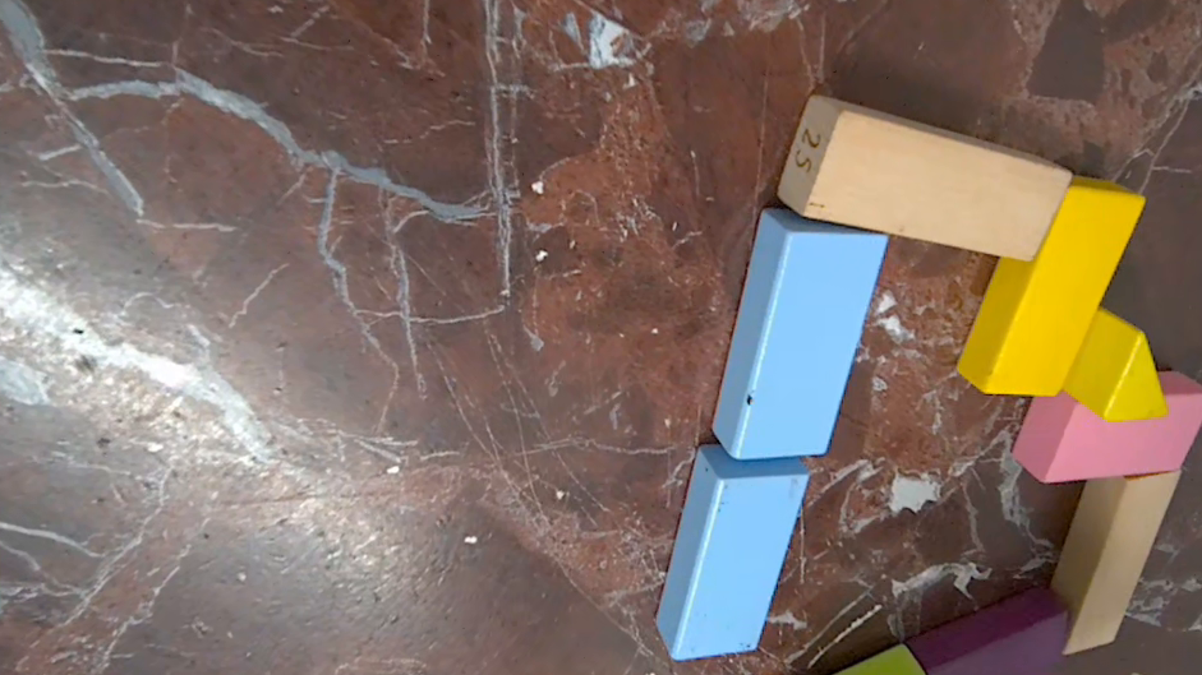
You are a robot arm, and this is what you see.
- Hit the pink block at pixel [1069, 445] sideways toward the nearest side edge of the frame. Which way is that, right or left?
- right
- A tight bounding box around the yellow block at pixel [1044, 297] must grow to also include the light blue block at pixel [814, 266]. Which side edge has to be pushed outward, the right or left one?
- left
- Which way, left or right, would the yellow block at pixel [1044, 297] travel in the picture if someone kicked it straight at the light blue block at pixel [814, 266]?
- left
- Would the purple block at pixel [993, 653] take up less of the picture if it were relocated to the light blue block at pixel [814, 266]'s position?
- no
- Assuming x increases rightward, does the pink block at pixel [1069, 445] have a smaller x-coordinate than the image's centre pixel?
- no
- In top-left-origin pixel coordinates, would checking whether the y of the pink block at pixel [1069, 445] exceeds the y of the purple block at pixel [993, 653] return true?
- no
